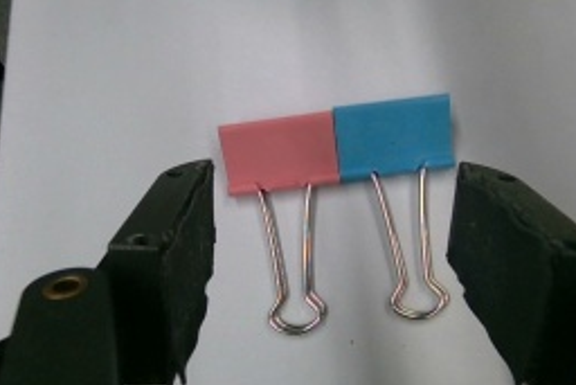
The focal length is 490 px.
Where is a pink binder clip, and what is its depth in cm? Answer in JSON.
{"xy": [280, 156], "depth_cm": 17.3}
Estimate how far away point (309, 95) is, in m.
0.20
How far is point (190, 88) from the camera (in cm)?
20.2
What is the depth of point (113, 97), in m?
0.20
